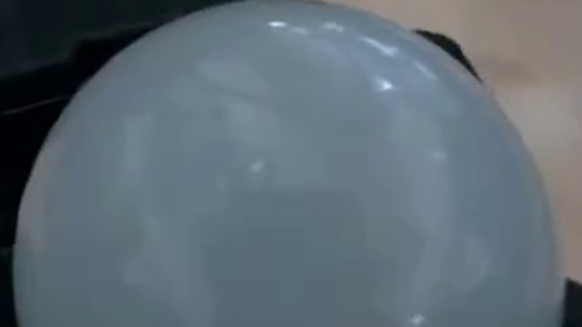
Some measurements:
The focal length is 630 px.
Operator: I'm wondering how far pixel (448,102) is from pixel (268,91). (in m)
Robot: 0.020 meters
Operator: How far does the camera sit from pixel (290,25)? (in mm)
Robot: 71 millimeters
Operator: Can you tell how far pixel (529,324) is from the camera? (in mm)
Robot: 68 millimeters
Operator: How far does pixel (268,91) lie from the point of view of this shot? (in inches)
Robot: 2.6 inches
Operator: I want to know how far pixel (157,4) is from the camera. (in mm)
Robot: 85 millimeters
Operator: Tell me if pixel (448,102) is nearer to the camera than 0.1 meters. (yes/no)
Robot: yes
